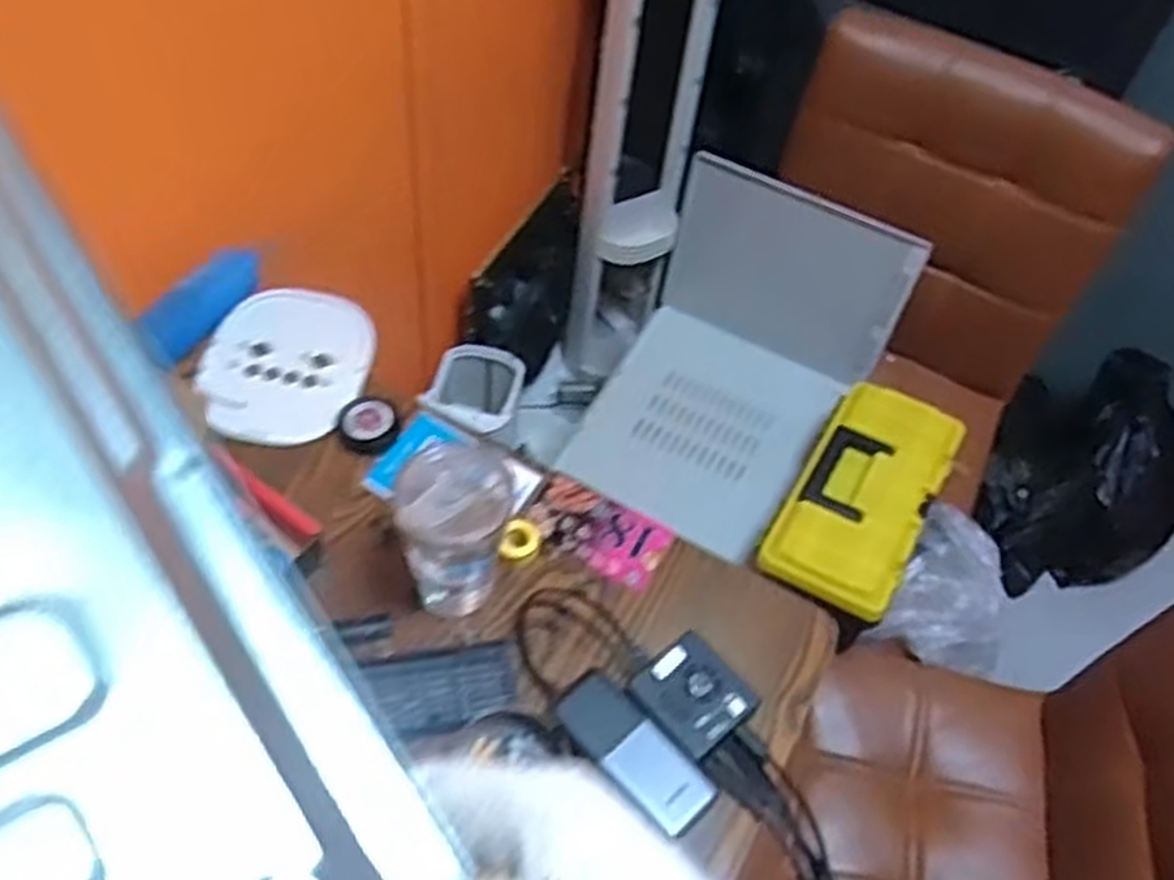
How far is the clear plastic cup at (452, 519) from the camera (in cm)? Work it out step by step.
Edges: (451, 441), (451, 618)
Real size ≈ 13.7 cm
Size in pixels = 618 − 441 = 177 px
Focal length ≈ 1040 px
Depth = focal length × real size ÷ size in pixels = 1040 × 13.7 ÷ 177 = 80.5 cm
